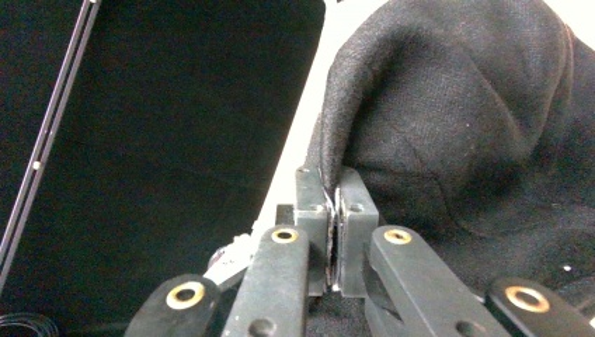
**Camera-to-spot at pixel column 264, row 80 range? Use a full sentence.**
In this image, the depth of the spot at pixel column 264, row 80 is roughly 118.6 cm.

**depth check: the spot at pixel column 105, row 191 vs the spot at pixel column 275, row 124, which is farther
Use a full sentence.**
Between the spot at pixel column 105, row 191 and the spot at pixel column 275, row 124, the more distant from the lens is the spot at pixel column 275, row 124.

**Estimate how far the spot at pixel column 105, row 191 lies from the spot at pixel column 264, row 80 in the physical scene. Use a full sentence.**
A string stretched from the spot at pixel column 264, row 80 to the spot at pixel column 105, row 191 would measure 68.0 cm.

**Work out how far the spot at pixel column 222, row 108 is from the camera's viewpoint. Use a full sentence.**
In camera coordinates, the spot at pixel column 222, row 108 has a depth of 113.0 cm.

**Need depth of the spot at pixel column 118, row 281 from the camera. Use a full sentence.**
From the viewpoint of this photo, the spot at pixel column 118, row 281 is 112.5 cm away.

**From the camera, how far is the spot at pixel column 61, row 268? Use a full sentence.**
Measured from the camera, the spot at pixel column 61, row 268 is 100.5 cm away.

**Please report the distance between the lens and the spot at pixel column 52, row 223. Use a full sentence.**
Along the camera's viewing axis, the spot at pixel column 52, row 223 is 94.6 cm out.

